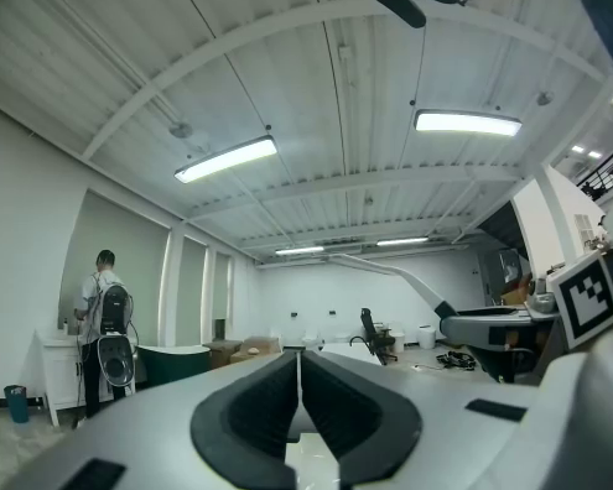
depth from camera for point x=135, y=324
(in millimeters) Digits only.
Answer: 1882
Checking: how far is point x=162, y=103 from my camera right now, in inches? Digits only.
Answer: 42
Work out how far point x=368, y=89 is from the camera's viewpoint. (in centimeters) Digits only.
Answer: 131
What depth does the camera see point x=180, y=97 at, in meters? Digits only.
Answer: 1.17
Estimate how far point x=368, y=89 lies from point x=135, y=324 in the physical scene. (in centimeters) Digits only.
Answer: 385
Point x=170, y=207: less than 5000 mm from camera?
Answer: yes
